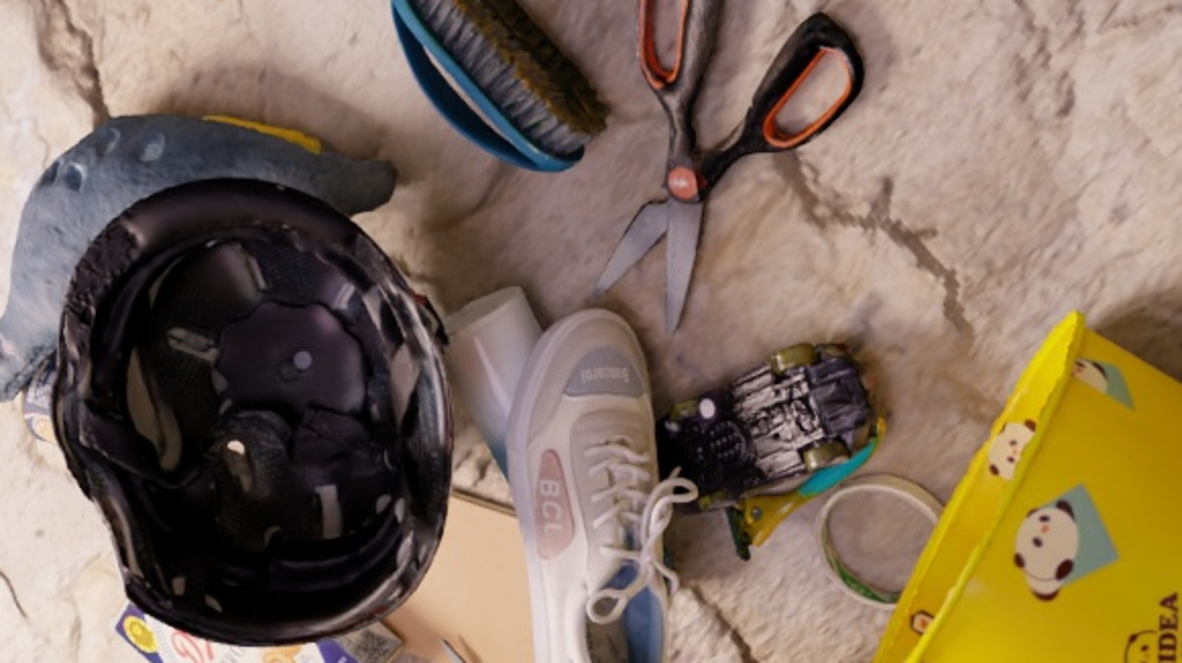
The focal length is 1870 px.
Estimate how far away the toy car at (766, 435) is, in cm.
106.7
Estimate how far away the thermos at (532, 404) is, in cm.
114.2
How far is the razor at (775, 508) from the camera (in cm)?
108.2
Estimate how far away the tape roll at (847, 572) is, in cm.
108.8
